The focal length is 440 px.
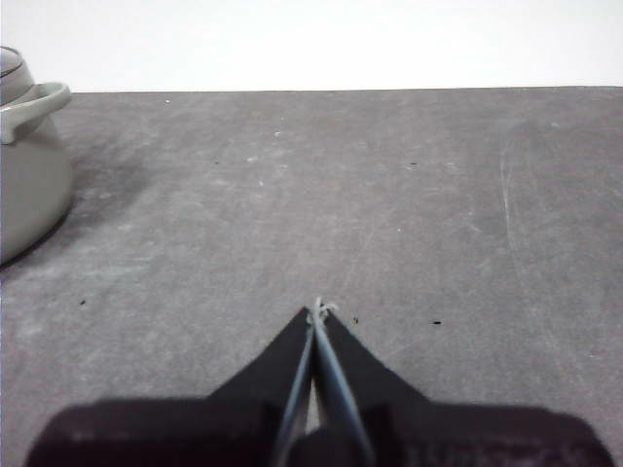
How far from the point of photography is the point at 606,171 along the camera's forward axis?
17.84 inches

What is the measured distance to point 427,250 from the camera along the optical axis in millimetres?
354

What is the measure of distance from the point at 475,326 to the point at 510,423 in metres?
0.245

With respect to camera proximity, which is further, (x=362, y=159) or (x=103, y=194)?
(x=362, y=159)

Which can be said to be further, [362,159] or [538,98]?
[538,98]

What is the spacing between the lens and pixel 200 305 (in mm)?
309

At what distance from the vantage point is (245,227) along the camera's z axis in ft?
1.284

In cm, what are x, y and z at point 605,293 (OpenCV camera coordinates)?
(20.0, 4.3, 30.7)

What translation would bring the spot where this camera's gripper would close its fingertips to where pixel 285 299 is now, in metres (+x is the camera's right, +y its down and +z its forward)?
(-0.024, 0.022, 0.178)

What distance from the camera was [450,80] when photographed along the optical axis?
0.701 meters

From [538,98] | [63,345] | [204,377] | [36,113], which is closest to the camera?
[204,377]

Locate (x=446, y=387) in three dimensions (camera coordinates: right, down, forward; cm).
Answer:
(7.1, 8.8, 24.8)

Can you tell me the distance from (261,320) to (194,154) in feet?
0.981

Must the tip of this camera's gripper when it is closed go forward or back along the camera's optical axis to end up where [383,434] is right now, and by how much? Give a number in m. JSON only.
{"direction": "back", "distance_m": 0.073}

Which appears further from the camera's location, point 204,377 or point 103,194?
point 103,194

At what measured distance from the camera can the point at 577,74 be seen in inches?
26.79

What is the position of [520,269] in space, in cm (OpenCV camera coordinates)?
(15.0, 2.8, 33.0)

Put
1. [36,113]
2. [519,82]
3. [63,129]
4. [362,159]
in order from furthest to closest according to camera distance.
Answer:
[519,82], [63,129], [362,159], [36,113]

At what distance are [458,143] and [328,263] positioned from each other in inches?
10.78

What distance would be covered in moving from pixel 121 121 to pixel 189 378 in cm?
49.1

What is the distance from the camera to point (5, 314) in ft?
1.007

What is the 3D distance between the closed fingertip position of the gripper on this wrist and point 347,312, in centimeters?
16.8

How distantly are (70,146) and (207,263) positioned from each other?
0.336 m

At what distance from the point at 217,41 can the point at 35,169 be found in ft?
1.435

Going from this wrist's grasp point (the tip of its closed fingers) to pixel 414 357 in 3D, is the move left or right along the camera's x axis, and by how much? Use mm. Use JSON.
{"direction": "right", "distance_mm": 57}

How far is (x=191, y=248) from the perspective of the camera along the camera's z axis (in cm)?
36.6

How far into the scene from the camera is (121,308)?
30.9cm
